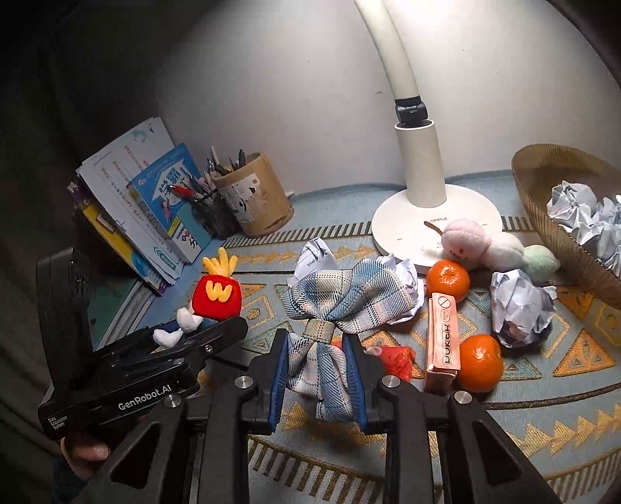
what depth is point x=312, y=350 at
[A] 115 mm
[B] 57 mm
[A]
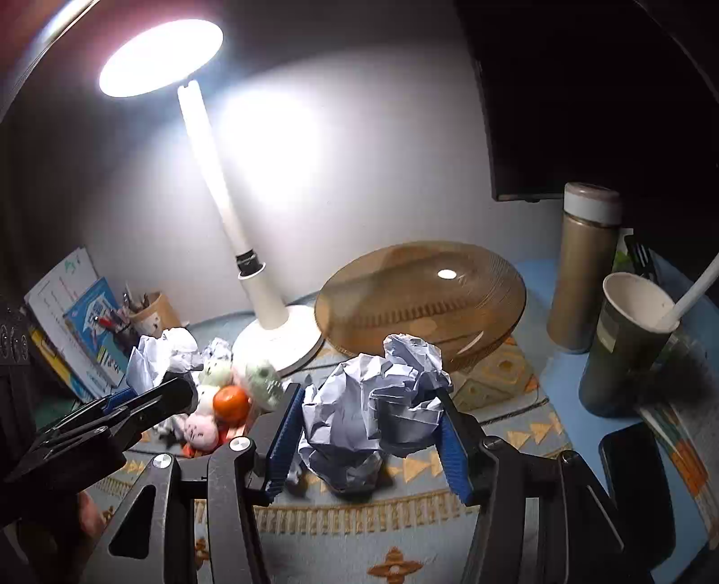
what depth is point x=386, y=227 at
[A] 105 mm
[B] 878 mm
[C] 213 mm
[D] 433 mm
[D]
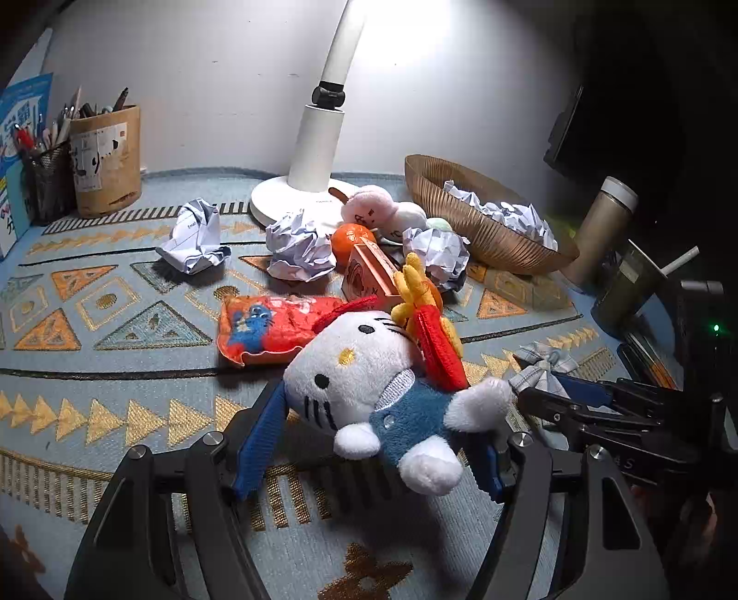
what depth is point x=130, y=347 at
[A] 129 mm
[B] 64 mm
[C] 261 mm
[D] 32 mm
[A]
